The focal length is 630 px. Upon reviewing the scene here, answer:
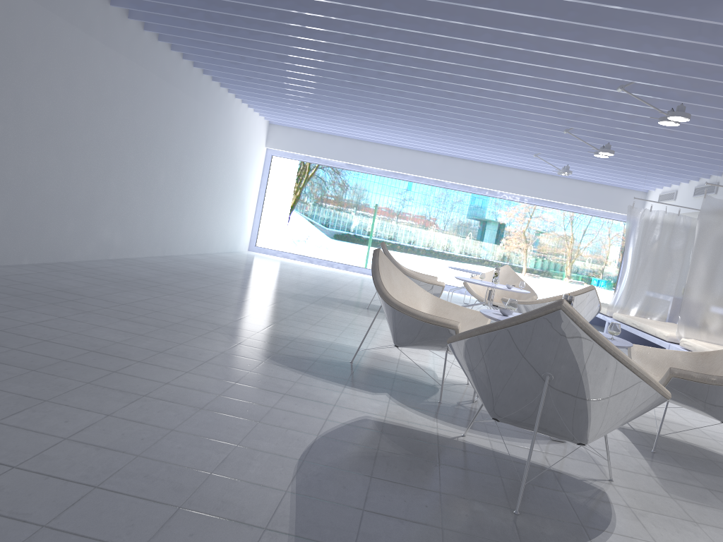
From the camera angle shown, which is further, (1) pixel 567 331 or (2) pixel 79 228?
(2) pixel 79 228

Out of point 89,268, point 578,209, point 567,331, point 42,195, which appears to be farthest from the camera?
point 578,209

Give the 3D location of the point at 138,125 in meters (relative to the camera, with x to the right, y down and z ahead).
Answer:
(-2.45, -1.60, 6.85)

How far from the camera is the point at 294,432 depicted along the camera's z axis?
253cm

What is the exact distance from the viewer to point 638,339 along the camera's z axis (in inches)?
336

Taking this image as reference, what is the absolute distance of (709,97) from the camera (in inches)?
211

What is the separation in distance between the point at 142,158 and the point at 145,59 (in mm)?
1076

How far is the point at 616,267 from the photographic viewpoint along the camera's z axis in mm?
12993

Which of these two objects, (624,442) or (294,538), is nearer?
(294,538)

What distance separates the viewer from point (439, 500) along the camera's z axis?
2152 millimetres

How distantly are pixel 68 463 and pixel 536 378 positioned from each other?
159cm

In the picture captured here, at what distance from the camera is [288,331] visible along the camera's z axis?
468 centimetres

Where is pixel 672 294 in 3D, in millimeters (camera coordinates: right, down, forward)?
(4210, 320, 8476)

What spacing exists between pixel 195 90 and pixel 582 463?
699 cm

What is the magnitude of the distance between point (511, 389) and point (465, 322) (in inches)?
66.7

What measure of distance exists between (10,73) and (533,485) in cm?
468

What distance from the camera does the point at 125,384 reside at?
2724mm

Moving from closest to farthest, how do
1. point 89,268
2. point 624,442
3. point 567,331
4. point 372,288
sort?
point 567,331, point 624,442, point 89,268, point 372,288

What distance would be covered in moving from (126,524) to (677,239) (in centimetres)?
849

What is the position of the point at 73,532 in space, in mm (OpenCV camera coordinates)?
(-705, 640, 1531)

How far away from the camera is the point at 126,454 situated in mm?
2023

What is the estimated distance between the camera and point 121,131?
6.54 m

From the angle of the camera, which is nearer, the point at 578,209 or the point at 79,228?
the point at 79,228
